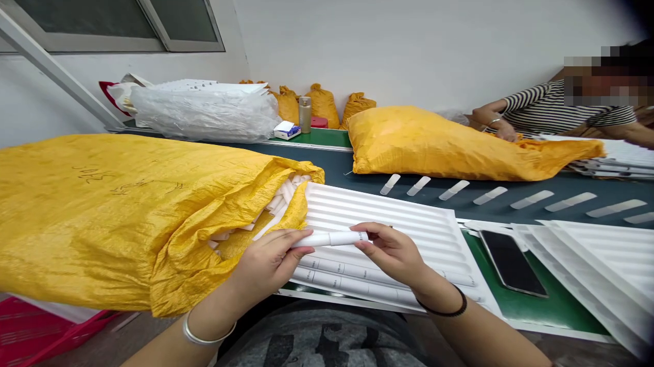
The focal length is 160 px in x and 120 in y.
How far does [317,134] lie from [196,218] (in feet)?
2.688

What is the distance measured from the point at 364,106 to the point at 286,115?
934mm

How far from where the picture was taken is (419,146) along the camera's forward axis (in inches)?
21.45

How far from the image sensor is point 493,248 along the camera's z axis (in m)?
0.424

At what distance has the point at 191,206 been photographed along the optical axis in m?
0.348

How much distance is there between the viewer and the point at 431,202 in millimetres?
568

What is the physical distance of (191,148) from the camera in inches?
19.46

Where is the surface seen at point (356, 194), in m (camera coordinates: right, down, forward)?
(0.086, 0.044, 0.488)

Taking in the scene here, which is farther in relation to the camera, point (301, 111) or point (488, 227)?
point (301, 111)

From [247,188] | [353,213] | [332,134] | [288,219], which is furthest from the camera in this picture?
[332,134]

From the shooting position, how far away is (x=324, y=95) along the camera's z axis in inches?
76.05

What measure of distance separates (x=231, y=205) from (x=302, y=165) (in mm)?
227

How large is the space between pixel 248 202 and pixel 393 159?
0.480 meters

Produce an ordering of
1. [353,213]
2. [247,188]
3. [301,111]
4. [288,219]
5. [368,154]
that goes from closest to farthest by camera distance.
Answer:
[288,219] → [247,188] → [353,213] → [368,154] → [301,111]

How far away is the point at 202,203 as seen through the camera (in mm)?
365

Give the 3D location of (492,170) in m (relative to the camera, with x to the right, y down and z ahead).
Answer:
(0.565, -0.059, 0.593)

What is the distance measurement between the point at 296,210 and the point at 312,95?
6.949 feet

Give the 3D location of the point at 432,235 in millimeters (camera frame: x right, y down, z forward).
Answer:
(271, 178, 435)

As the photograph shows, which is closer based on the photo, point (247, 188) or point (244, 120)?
point (247, 188)

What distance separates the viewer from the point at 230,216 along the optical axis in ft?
1.196

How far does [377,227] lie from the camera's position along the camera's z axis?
224 millimetres

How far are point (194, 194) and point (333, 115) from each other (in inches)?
84.85

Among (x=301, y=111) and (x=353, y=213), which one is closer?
(x=353, y=213)
